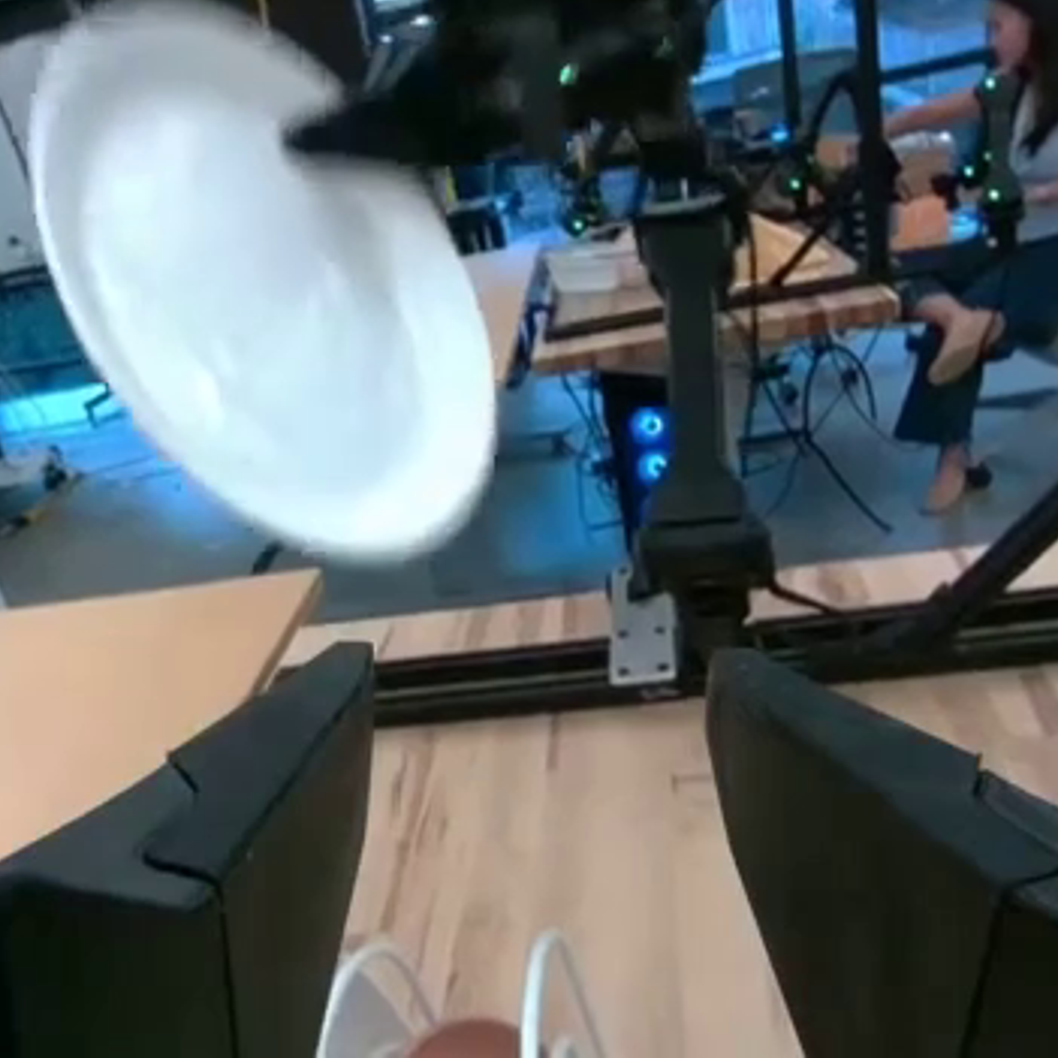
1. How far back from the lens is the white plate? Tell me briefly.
About 418 mm from the camera.
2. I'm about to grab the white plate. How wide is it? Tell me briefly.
The white plate: about 235 mm.
